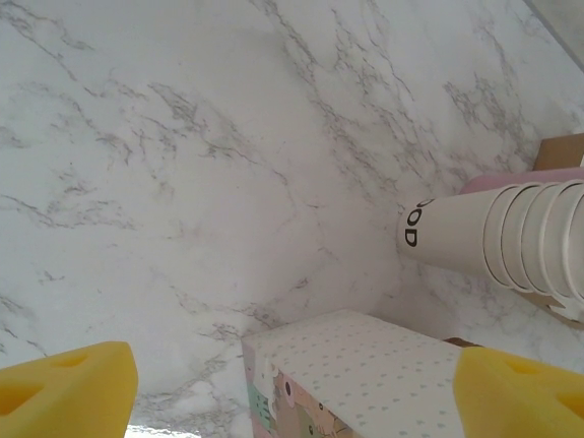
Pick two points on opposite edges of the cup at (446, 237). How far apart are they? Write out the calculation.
Physical size ≈ 6.5 cm
Opposite edges: (441, 267), (453, 197)
Apparent size = √((453 - 441)² + (267 - 197)²) = 71 px
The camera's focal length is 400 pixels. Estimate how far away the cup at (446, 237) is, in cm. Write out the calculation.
Distance = focal length × physical size / apparent size = 400 × 6.5 / 71 = 36.6 cm
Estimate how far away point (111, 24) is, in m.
0.275
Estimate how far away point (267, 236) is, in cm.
34.2
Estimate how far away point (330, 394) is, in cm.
22.3
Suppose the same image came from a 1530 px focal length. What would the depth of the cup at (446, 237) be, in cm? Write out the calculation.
Distance = focal length × physical size / apparent size = 1530 × 6.5 / 71 = 140.1 cm
